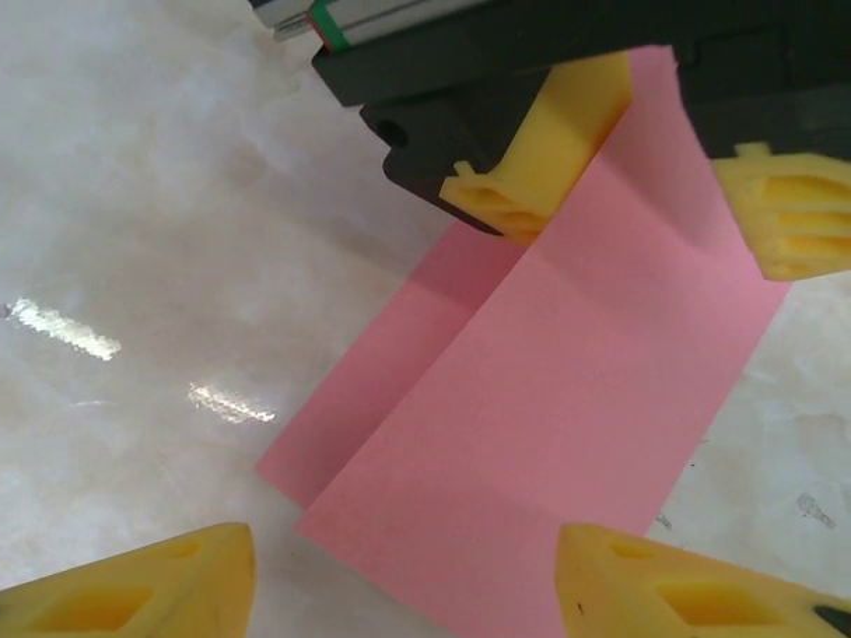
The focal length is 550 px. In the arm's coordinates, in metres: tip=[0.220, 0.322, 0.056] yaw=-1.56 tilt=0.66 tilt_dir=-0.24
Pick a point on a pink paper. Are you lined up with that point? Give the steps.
Pink paper: pixel (466, 265)
Where the gripper would land if it went straight down: (370, 516)
Offset right in the picture ≈ 0.028 m
Offset up in the picture ≈ 0.068 m
Picture right, in the arm's axes = (cos(yaw), sin(yaw)) = (cos(-1.56), sin(-1.56)) = (0.011, -1.000)
Picture up, in the arm's axes = (-sin(yaw), cos(yaw)) = (1.000, 0.011)
Move = offset right · picture right + offset up · picture up = 0.028 · (0.011, -1.000) + 0.068 · (1.000, 0.011) = (0.068, -0.027) m
Target = tip + move = (0.220, 0.322) + (0.068, -0.027) = (0.288, 0.295) m
Length of the move = √(0.068² + (-0.027)²) = 0.073 m
Lined up (within 0.02 m)? 0.073 ≥ 0.02, so no
